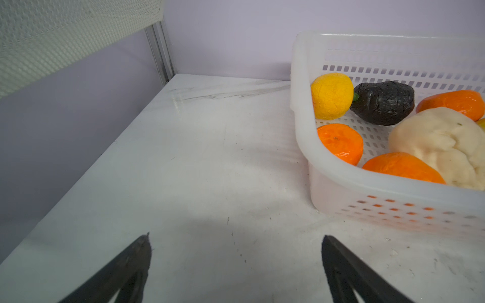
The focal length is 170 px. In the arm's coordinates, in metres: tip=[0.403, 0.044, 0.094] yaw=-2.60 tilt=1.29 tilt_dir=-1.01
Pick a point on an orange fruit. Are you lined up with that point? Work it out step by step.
Orange fruit: pixel (341, 139)
Where the gripper would land if it went straight down: (240, 282)
Gap right in the image ≈ 0.112 m
Gap up in the image ≈ 0.107 m
Image right, in the arm's axes = (cos(yaw), sin(yaw)) = (cos(-2.60), sin(-2.60)) = (-0.857, -0.516)
Image up, in the arm's axes = (-sin(yaw), cos(yaw)) = (0.516, -0.857)
Move = gap right × image right + gap up × image up = 0.112 × (-0.857, -0.516) + 0.107 × (0.516, -0.857) = (-0.041, -0.149) m
Target = tip + move = (0.403, 0.044) + (-0.041, -0.149) = (0.362, -0.105) m
Length of the move = √((-0.041)² + (-0.149)²) = 0.155 m
Lined up (within 0.02 m)? 0.155 ≥ 0.02, so no
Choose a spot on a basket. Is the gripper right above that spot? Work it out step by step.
Basket: pixel (438, 65)
Where the gripper would land if it went straight down: (240, 282)
Gap right in the image ≈ 0.264 m
Gap up in the image ≈ 0.194 m
Image right, in the arm's axes = (cos(yaw), sin(yaw)) = (cos(-2.60), sin(-2.60)) = (-0.857, -0.516)
Image up, in the arm's axes = (-sin(yaw), cos(yaw)) = (0.516, -0.857)
Move = gap right × image right + gap up × image up = 0.264 × (-0.857, -0.516) + 0.194 × (0.516, -0.857) = (-0.126, -0.302) m
Target = tip + move = (0.403, 0.044) + (-0.126, -0.302) = (0.277, -0.258) m
Length of the move = √((-0.126)² + (-0.302)²) = 0.327 m
Lined up (within 0.02 m)? 0.327 ≥ 0.02, so no
